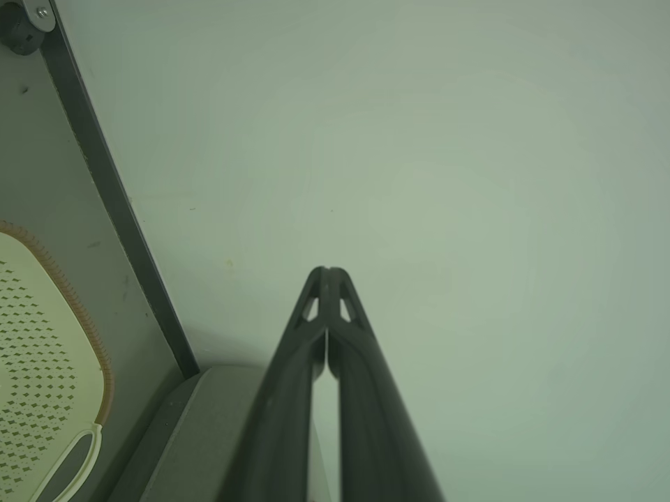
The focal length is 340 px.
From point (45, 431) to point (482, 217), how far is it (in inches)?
28.03

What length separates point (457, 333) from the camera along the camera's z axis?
0.706 meters

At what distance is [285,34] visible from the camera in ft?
1.580

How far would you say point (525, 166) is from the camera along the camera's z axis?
0.536 meters

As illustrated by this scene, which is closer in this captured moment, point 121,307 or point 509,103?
point 509,103

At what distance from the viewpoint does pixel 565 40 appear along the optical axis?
1.483 feet

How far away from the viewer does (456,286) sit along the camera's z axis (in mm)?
654

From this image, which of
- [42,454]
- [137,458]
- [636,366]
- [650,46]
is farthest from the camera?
[636,366]

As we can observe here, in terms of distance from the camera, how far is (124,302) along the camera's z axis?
66.4cm

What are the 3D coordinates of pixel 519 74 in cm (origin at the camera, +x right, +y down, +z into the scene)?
(25.9, -24.8, 47.9)

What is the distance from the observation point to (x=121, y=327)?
2.133ft

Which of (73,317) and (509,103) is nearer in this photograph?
(73,317)

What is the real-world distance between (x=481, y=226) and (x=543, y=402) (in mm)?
488

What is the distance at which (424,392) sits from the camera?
791mm

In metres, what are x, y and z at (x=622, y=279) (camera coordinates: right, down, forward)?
(0.518, 0.051, 0.600)

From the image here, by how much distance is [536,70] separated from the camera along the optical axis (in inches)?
18.66

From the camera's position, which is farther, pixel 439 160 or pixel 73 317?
pixel 439 160

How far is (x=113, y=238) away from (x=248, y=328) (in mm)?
330

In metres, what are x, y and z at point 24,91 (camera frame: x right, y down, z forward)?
(-0.463, -0.240, 0.476)

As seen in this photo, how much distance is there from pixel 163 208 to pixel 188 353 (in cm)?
37.0

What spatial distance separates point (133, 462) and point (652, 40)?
1.051 meters

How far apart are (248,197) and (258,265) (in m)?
0.141

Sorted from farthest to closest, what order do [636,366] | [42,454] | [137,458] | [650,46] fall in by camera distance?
[636,366], [137,458], [650,46], [42,454]
